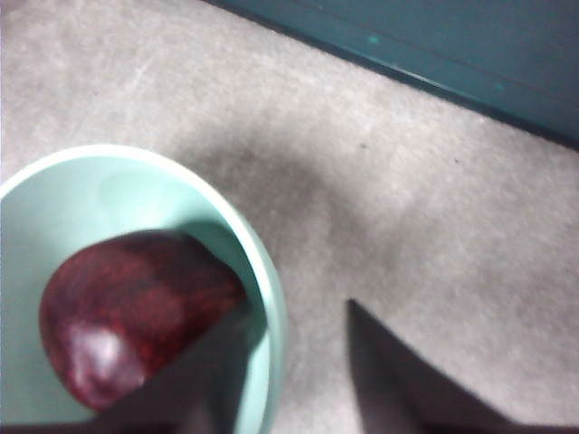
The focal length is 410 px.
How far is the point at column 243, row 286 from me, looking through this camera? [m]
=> 0.148m.
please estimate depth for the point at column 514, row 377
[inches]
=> 5.5in.
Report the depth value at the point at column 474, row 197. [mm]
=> 147mm.
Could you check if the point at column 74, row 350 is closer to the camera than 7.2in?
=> Yep.
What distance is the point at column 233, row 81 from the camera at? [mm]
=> 177mm.
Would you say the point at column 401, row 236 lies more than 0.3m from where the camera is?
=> Nope.
